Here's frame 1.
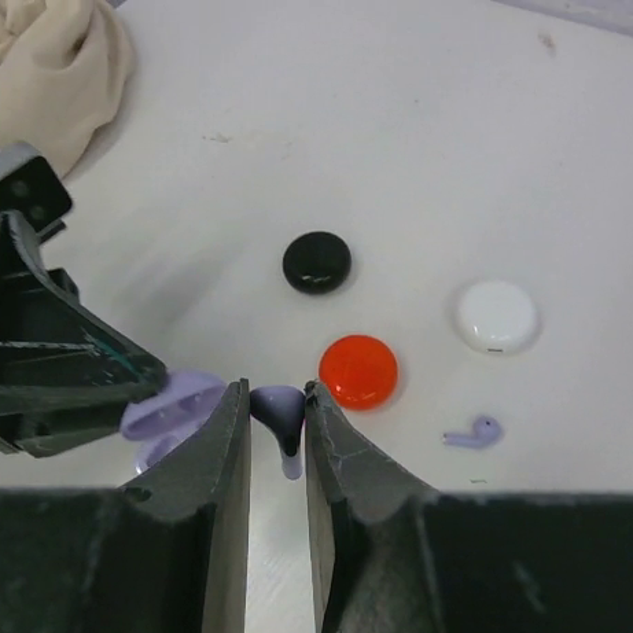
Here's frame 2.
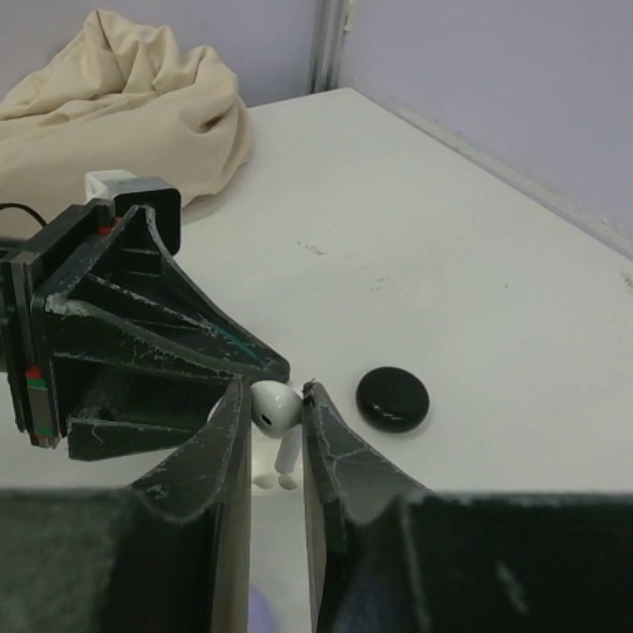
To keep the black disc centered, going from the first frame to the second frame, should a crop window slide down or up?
down
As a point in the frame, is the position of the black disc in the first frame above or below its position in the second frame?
above
